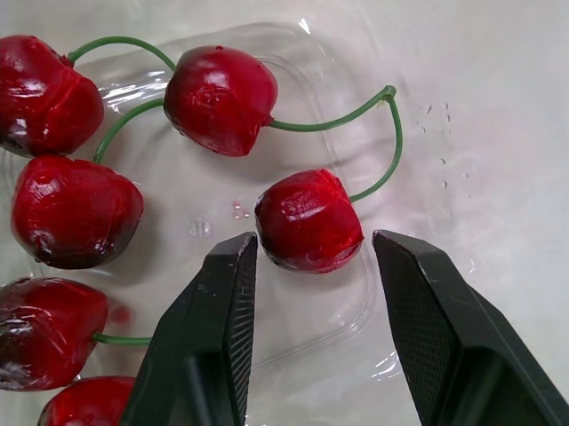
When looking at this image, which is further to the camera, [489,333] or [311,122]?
[311,122]

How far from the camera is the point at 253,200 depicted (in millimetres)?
115

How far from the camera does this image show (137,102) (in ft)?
0.36

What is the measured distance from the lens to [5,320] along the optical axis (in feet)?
0.27

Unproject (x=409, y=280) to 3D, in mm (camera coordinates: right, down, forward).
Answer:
(28, 16, 80)

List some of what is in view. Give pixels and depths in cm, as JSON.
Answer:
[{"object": "curved green stem", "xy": [398, 138], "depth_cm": 11.9}]

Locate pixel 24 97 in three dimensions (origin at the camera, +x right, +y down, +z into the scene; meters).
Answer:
(-0.067, -0.030, 0.087)

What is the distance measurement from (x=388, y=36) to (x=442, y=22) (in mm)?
21

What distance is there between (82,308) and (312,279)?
0.07 m

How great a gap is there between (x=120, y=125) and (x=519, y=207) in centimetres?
14.0

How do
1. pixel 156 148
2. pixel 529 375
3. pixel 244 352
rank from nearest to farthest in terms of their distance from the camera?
pixel 529 375
pixel 244 352
pixel 156 148

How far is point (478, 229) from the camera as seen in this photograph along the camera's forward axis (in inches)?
4.76

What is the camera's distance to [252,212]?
11.5 cm

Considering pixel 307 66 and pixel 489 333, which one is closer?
pixel 489 333

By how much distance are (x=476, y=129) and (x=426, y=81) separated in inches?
0.98

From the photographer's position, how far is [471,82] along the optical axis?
0.405 feet

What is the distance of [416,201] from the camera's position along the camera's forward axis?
0.388 ft

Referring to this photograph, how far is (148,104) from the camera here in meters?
0.11
